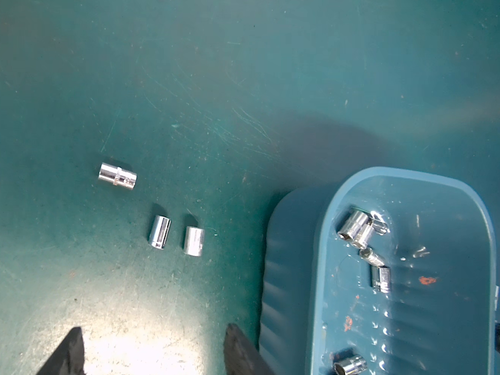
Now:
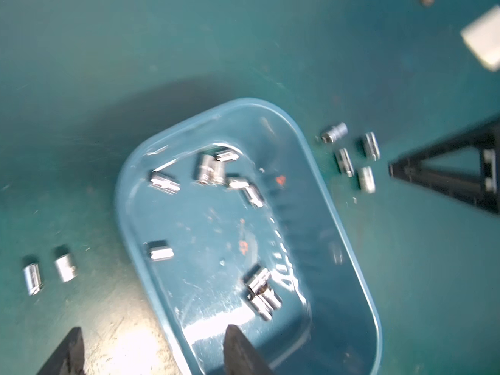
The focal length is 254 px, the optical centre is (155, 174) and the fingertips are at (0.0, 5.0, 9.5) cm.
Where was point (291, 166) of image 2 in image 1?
[457, 274]
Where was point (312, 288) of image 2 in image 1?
out of view
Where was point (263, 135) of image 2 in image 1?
[438, 228]
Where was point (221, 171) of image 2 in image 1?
[366, 237]
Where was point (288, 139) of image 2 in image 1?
[473, 245]
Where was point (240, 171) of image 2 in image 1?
[376, 248]
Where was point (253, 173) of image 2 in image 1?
[389, 256]
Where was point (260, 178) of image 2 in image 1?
[395, 265]
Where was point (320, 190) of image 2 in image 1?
[488, 315]
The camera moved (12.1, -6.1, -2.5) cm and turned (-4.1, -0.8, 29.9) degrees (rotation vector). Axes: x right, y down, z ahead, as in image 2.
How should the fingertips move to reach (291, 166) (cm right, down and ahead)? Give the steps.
Same point in image 1: (457, 274)
Lens distortion: small
With the camera's turn undone = (457, 274) rotated by (4.1, 0.8, -29.9) degrees = (470, 91)
Shift in x = 470 - 291 = 179 px
Pixels from centre = 470 - 155 = 315 px
Depth = (focal length * move right - pixels from centre * move ahead) / shift = (254 * 12.1 - 315 * (-2.5)) / 179 = (3073.4 - (-787.5)) / 179 = 3860.9 / 179 = 21.6 cm
Right of the camera = (x - centre x) * depth / focal length = (291 - 155) * 21.6 / 254 = 11.6 cm
Down from the camera = (y - centre y) * depth / focal length = (166 - 174) * 21.6 / 254 = -0.7 cm
Offset = (right, down, depth) - fingertips = (11.6, -0.7, 21.6) - (0.0, 5.0, 9.5) = (11.6, -5.7, 12.1) cm
Between the fingers? no
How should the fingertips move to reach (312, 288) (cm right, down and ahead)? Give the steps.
Same point in image 1: out of view, so can't triangulate
Estimated depth ≈ 25.0 cm
Right of the camera ≈ 15.5 cm
Down from the camera ≈ 10.5 cm
Offset = (right, down, depth) - fingertips = (15.5, 10.5, 25.0) - (0.0, 5.0, 9.5) = (15.5, 5.5, 15.5) cm
Between the fingers? no
